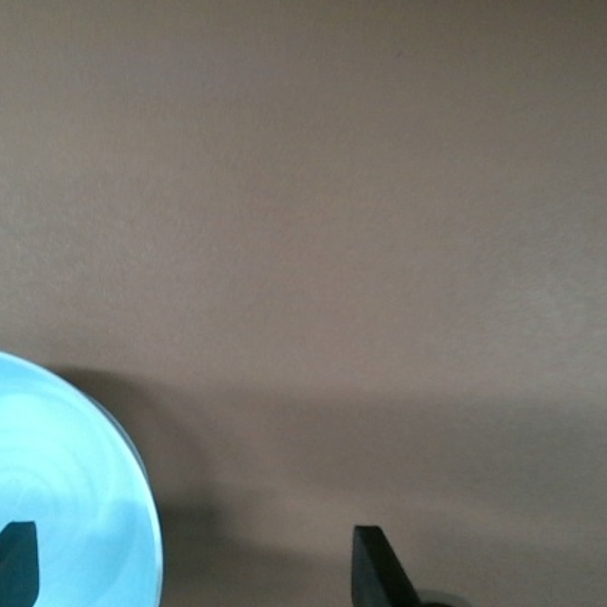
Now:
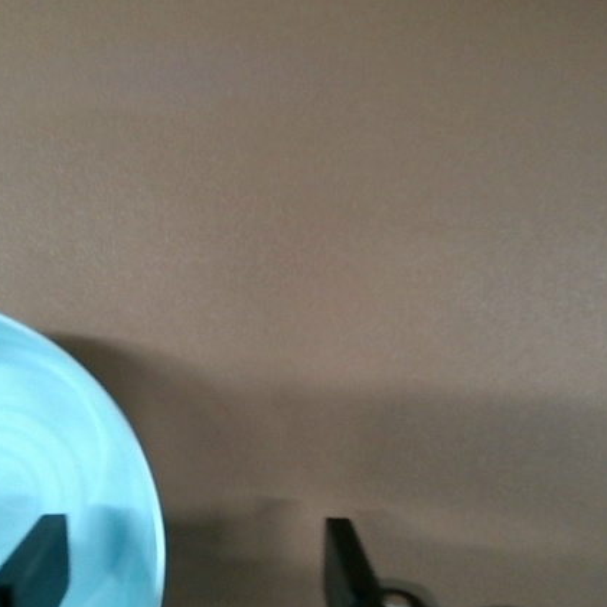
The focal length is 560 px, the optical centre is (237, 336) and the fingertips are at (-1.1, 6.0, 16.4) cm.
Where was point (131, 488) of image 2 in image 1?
[135, 499]
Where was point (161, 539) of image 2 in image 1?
[158, 542]
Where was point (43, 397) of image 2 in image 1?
[60, 422]
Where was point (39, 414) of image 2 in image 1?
[56, 437]
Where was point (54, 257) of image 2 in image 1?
[68, 300]
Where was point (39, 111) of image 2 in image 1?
[56, 173]
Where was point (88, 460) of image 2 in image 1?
[98, 477]
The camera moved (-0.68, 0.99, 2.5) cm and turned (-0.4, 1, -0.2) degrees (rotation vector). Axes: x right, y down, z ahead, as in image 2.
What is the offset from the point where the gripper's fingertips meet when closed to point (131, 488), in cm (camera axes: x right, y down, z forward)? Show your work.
Match in image 1: (135, 499)
Lens distortion: small
With the camera's turn undone = (135, 499) rotated by (0.4, -1, 0.2) degrees = (125, 495)
Disparity in y = 495 − 488 = 7 px, too small to triangulate
Depth ≈ 15.3 cm
Right of the camera = (x − centre x) × depth / focal length = (131 − 237) × 15.3 / 560 = -2.9 cm
Down from the camera = (y − centre y) × depth / focal length = (488 − 336) × 15.3 / 560 = 4.2 cm
From the fingertips = (right, down, depth) − fingertips = (-2.9, 4.2, 15.3) − (-1.1, 6.0, 16.4) = (-1.8, -1.8, -1.1) cm
Would the fingertips close on that exact spot? no
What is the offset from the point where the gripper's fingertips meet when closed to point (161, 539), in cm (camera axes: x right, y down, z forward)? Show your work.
Match in image 1: (158, 542)
Lens distortion: small, but the shift is too small to rely on once the turn is undone
Depth ≈ 12.2 cm
Right of the camera = (x − centre x) × depth / focal length = (161 − 237) × 12.2 / 560 = -1.7 cm
Down from the camera = (y − centre y) × depth / focal length = (539 − 336) × 12.2 / 560 = 4.4 cm
From the fingertips = (right, down, depth) − fingertips = (-1.7, 4.4, 12.2) − (-1.1, 6.0, 16.4) = (-0.6, -1.6, -4.2) cm
Would the fingertips close on that exact spot? no
